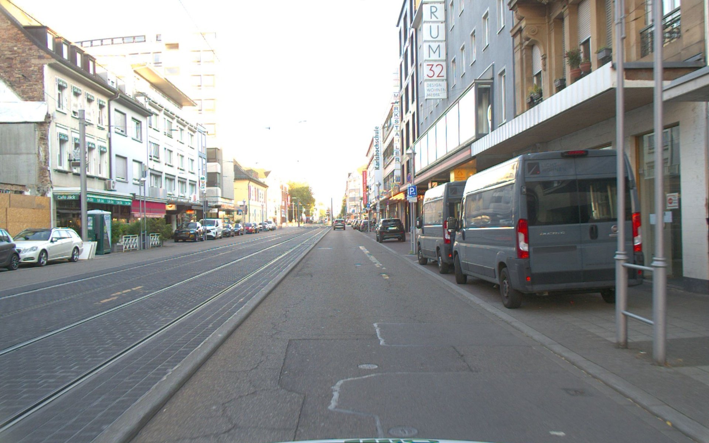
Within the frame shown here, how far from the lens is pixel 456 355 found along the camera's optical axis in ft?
22.5

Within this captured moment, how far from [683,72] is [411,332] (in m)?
7.00

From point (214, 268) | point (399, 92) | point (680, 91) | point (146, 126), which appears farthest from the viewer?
point (399, 92)

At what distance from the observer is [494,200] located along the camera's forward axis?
10.9m

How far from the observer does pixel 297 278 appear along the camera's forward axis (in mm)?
15759

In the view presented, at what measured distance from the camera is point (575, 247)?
31.0ft

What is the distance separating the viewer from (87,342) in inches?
287

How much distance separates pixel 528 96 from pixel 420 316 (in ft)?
45.5

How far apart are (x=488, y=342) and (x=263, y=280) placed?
7938mm

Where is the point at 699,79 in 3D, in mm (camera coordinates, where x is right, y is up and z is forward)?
(4952, 1921, 8708)

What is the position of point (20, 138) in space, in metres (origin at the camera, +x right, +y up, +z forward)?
(-19.09, 4.24, 33.47)

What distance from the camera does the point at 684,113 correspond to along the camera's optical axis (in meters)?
11.4

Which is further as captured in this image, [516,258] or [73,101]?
[73,101]

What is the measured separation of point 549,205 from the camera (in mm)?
13055

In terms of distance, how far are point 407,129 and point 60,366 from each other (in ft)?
171

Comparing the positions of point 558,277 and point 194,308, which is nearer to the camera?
point 558,277

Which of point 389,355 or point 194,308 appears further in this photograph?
point 194,308

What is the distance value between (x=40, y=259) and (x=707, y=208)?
23221mm

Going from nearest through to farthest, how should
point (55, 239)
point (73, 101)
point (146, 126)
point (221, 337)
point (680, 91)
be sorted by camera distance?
point (221, 337), point (680, 91), point (55, 239), point (73, 101), point (146, 126)

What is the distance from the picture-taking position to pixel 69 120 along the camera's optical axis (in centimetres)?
3623

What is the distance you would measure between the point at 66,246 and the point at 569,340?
23.9m

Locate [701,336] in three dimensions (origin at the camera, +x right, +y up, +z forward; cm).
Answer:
(415, -138, 726)

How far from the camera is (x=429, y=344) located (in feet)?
24.2
